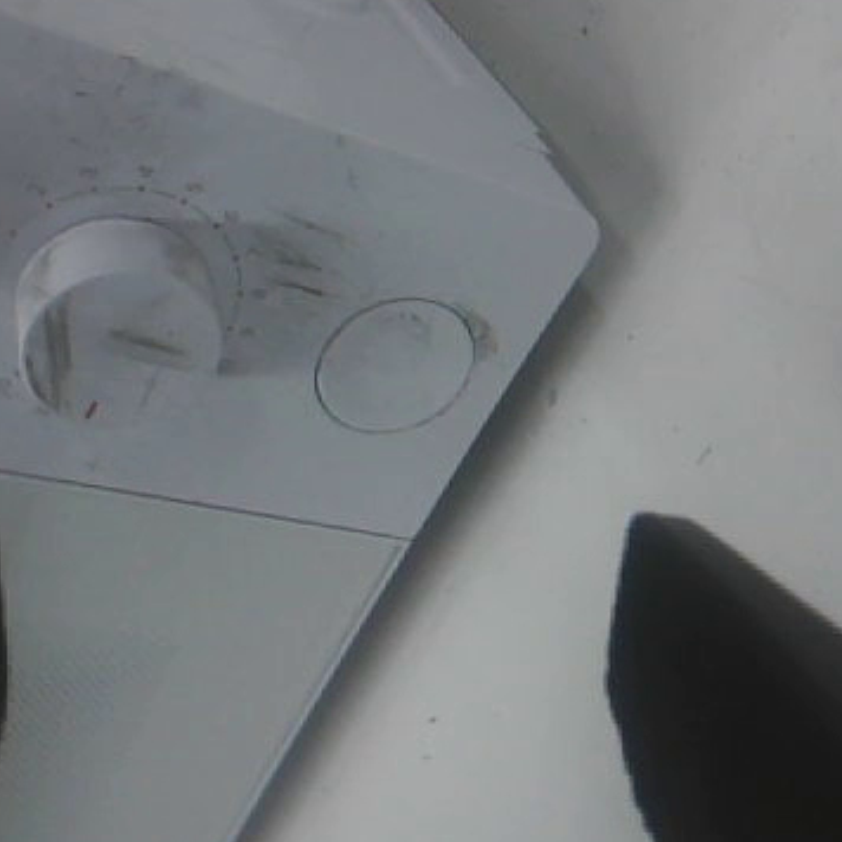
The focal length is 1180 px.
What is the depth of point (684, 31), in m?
0.268
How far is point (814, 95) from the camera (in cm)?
22.8
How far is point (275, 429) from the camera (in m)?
0.253
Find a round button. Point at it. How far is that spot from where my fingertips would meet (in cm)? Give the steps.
Where the fingertips would meet: pixel (305, 604), depth ~ 12.0 cm
Round button: pixel (393, 367), depth ~ 25.1 cm
Forward = object depth - fingertip depth = 25.1 - 12.0 = 13.1 cm
Right of the fingertips ~ 1.9 cm
Down from the fingertips ~ -1.6 cm
Total distance = sqrt(forward**2 + right**2 + down**2) = sqrt(13.1**2 + 1.9**2 + (-1.6)**2) = 13.3 cm
